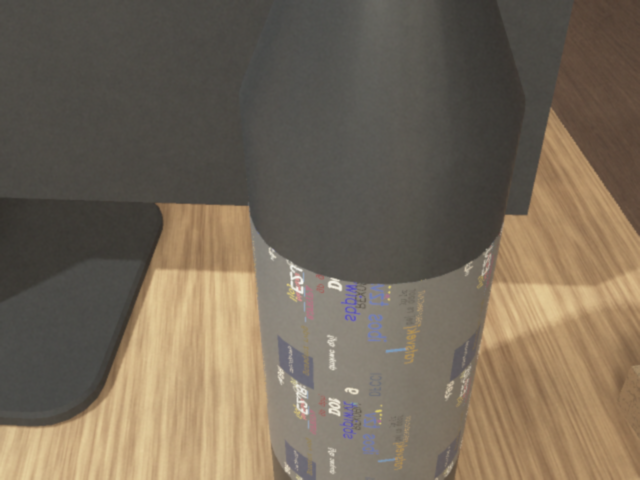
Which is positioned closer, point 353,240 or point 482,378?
point 353,240

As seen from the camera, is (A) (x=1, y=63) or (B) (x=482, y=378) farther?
(B) (x=482, y=378)

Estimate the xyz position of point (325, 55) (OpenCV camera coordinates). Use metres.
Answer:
(0.001, -0.041, 0.165)

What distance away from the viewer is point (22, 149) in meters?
0.336

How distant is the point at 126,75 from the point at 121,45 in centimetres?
1.3

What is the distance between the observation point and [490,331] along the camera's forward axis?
38.1 centimetres

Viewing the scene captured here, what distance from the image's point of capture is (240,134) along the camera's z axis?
323mm

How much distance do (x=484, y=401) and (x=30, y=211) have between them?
0.948 ft

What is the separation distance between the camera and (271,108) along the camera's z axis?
17.7 cm

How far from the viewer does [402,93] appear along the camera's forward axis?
0.535ft

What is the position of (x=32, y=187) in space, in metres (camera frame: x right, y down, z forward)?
(-0.137, -0.025, 0.350)

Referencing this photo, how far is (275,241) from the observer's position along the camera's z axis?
19.9 cm

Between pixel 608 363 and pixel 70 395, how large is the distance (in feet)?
0.852

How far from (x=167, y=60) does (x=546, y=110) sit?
0.519 feet

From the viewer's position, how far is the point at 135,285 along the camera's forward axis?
0.398m

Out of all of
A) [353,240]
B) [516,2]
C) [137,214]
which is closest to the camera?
[353,240]

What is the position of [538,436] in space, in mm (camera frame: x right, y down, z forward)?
(99, 89, 331)

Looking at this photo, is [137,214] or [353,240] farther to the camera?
[137,214]

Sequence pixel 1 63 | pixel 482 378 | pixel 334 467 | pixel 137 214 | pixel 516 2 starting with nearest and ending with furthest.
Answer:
pixel 334 467 → pixel 516 2 → pixel 1 63 → pixel 482 378 → pixel 137 214

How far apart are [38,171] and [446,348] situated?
0.727ft

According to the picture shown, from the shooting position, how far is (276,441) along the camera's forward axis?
0.270 meters

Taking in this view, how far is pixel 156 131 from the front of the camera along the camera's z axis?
1.066 ft

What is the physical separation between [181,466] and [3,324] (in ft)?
0.417
